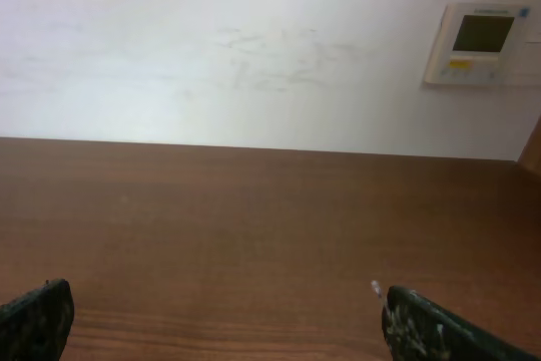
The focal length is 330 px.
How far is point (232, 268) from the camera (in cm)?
34.3
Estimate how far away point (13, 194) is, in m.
0.449
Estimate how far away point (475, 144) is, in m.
0.638
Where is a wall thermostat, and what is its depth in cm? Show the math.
Pixel: (487, 40)
Endpoints: (435, 42), (520, 46)
Apparent span = sqrt((520 - 435)^2 + (46 - 42)^2) = 85 px
Actual span: about 14.9 cm
Distance from the camera = focal length * actual span / apparent span = 330 * 14.9 / 85 = 57.8 cm
